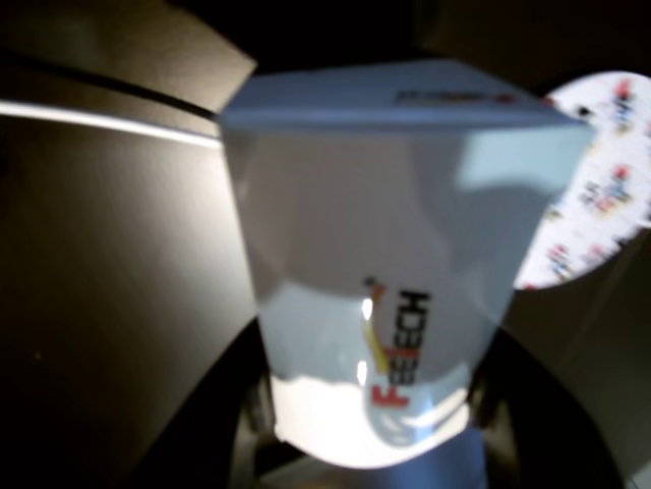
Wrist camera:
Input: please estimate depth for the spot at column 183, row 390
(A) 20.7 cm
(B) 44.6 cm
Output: (A) 20.7 cm
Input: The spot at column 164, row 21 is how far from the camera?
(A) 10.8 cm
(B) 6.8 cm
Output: (A) 10.8 cm
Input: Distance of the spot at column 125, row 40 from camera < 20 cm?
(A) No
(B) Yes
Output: (B) Yes
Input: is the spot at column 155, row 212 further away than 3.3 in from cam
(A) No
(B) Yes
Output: (B) Yes
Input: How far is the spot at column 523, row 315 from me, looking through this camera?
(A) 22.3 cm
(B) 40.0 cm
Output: (A) 22.3 cm
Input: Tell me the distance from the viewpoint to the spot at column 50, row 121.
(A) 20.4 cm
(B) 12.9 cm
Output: (B) 12.9 cm
